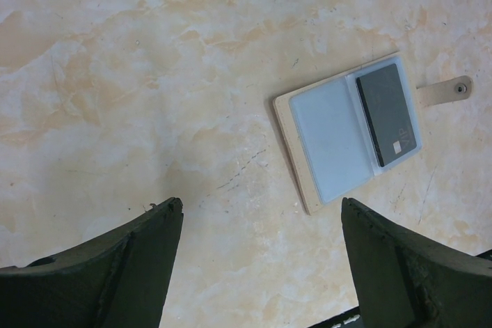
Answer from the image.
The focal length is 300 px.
max dimension of the black credit card = 8 centimetres
measured depth of the black credit card = 27 centimetres
